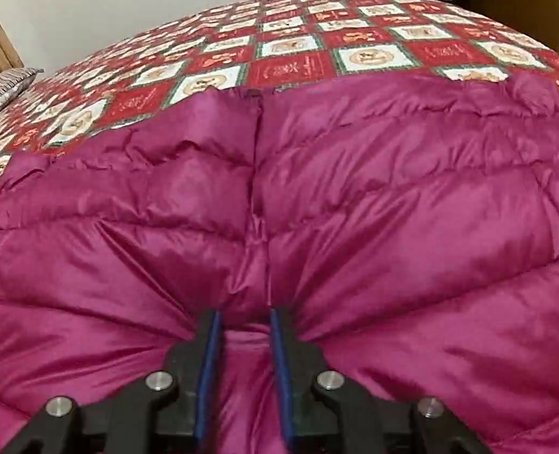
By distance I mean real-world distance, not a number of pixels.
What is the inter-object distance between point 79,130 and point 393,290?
1.361 ft

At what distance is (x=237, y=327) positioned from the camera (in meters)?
0.121

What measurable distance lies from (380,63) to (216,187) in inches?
10.63

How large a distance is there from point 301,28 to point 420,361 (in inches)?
20.90

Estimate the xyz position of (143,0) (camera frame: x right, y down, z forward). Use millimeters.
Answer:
(-808, -1436, 1591)

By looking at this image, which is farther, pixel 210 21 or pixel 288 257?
pixel 210 21

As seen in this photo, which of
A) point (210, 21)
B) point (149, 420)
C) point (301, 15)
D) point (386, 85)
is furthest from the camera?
point (210, 21)

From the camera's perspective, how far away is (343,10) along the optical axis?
547mm

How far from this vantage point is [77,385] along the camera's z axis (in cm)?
8.9

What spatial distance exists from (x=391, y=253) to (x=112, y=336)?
101 mm

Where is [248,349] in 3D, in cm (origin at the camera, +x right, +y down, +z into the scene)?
(-1.1, 4.5, 11.7)

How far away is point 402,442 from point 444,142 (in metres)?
0.119

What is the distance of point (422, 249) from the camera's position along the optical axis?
0.346 feet

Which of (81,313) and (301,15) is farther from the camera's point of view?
(301,15)

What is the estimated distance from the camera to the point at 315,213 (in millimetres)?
130

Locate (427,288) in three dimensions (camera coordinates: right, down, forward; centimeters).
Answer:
(5.0, 2.0, 10.1)

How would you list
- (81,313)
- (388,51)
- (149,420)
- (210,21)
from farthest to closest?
(210,21)
(388,51)
(81,313)
(149,420)

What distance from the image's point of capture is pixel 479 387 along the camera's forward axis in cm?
7.8

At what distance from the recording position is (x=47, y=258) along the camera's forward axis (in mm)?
117

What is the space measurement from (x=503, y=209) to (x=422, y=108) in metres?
0.072

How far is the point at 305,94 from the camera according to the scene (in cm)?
17.2

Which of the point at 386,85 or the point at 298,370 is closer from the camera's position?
the point at 298,370

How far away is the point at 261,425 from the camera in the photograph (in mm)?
85
